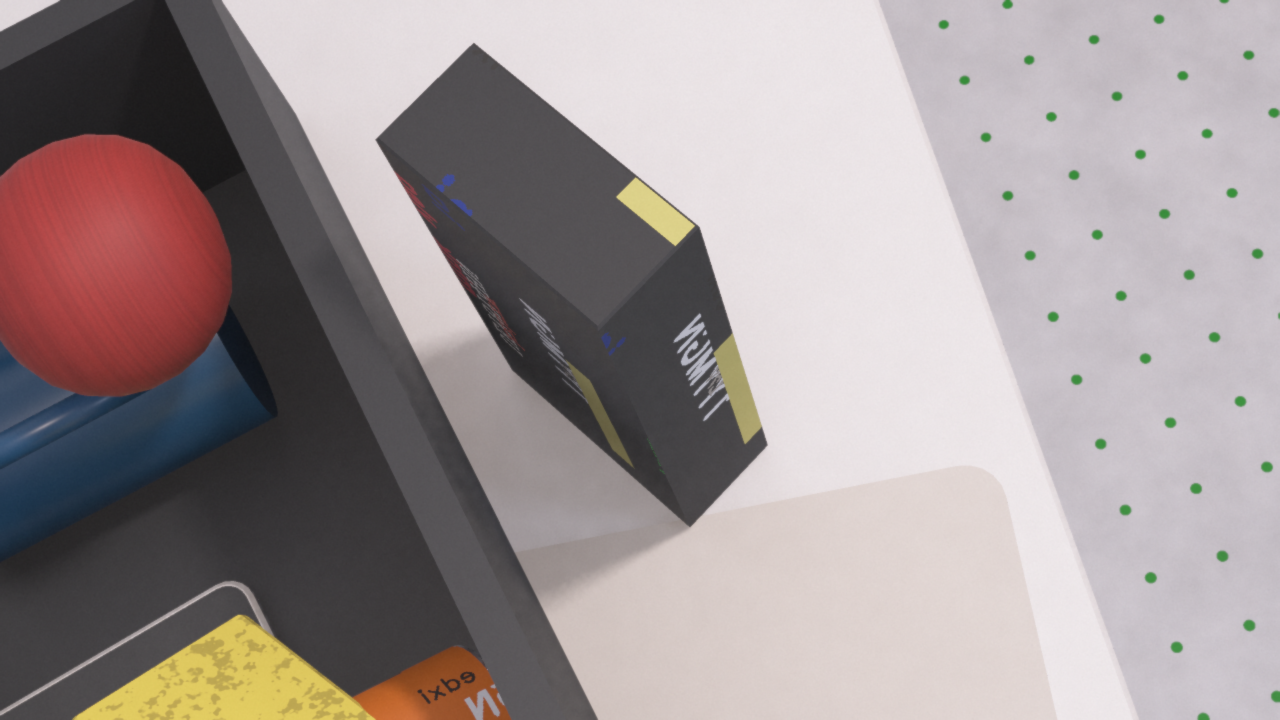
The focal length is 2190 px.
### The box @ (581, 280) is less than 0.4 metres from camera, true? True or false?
False

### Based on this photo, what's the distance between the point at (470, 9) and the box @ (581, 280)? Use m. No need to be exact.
The segment joining the point at (470, 9) and the box @ (581, 280) has a length of 0.27 metres.

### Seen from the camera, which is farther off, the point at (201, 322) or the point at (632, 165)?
Depth comparison of the point at (201, 322) and the point at (632, 165): the farther is the point at (632, 165).

